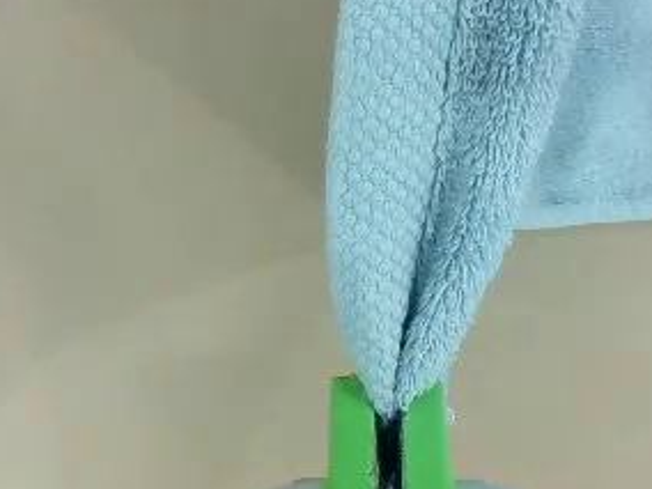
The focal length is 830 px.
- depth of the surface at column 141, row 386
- 30.1 centimeters.
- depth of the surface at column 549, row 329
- 30.6 centimeters.
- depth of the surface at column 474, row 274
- 13.2 centimeters.
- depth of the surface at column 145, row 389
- 30.2 centimeters.
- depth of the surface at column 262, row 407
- 30.8 centimeters.
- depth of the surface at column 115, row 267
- 28.2 centimeters.
